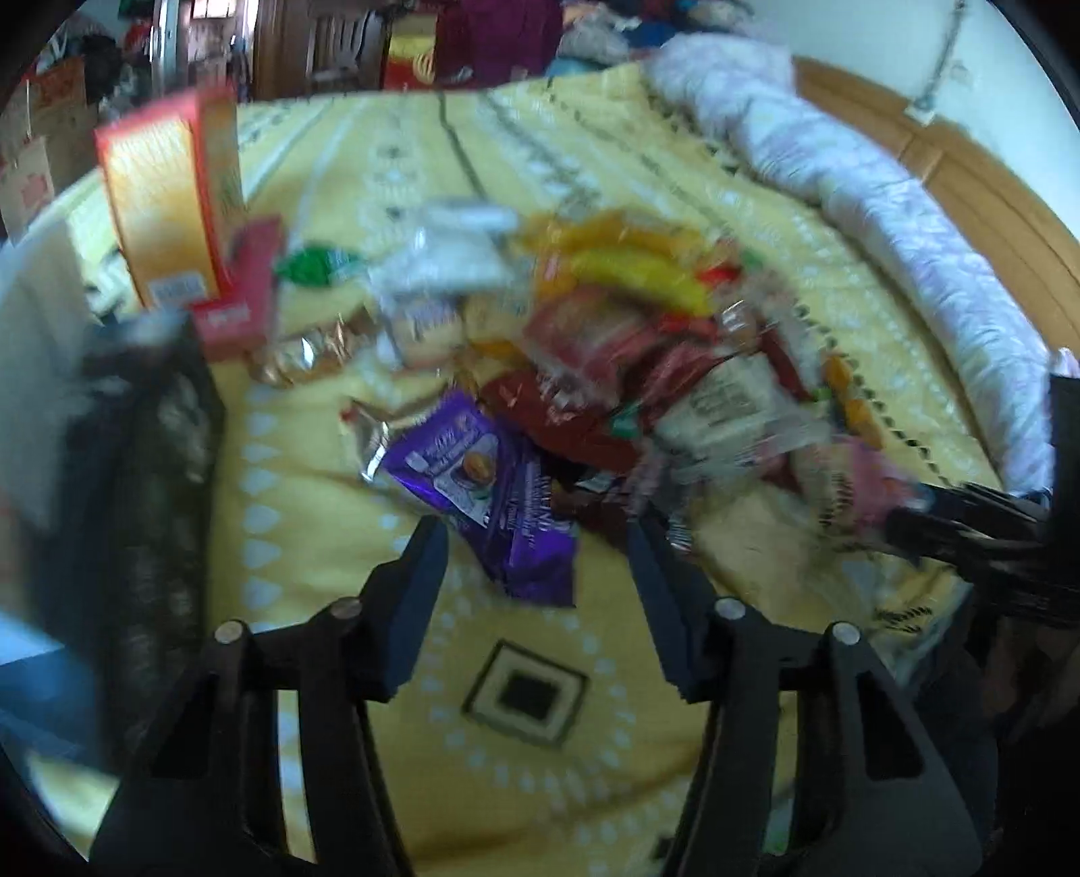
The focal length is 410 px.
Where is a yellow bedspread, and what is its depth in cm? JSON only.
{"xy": [335, 159], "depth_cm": 40.4}
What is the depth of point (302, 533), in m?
0.153
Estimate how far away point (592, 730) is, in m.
0.120
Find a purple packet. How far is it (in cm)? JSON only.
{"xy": [459, 461], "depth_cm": 17.8}
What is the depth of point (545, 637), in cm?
14.8
